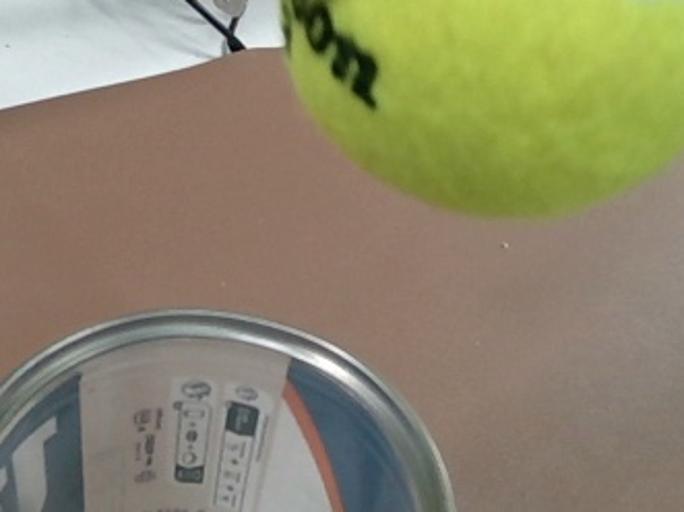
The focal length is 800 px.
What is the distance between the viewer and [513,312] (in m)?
0.50

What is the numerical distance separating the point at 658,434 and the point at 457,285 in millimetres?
138

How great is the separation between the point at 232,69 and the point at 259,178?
135 millimetres

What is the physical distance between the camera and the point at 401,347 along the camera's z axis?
0.45m

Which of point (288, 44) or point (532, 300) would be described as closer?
point (288, 44)

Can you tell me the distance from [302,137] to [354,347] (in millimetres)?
198

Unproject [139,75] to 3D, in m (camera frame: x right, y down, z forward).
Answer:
(-0.153, -0.136, 0.592)

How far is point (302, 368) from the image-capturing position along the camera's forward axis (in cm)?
15.2

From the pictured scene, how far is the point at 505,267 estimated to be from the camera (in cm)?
53.5

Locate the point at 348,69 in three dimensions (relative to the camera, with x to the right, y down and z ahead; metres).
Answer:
(0.001, -0.028, 0.121)

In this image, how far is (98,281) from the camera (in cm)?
41.8

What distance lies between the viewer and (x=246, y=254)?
46.9 centimetres

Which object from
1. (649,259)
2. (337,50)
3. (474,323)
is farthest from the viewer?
(649,259)

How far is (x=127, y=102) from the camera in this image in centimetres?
54.7

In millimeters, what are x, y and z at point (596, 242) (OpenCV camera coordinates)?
(178, -9, 588)

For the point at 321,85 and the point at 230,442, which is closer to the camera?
the point at 321,85

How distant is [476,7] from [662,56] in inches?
1.00

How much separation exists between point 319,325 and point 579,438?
15.1cm

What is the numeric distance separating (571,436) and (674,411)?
7.9 cm

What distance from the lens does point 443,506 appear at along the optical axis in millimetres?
134

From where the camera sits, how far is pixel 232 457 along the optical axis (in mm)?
160

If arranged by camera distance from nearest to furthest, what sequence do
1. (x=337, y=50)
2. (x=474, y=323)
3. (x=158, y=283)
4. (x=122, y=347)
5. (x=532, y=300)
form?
(x=337, y=50) → (x=122, y=347) → (x=158, y=283) → (x=474, y=323) → (x=532, y=300)

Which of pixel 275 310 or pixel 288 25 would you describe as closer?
pixel 288 25
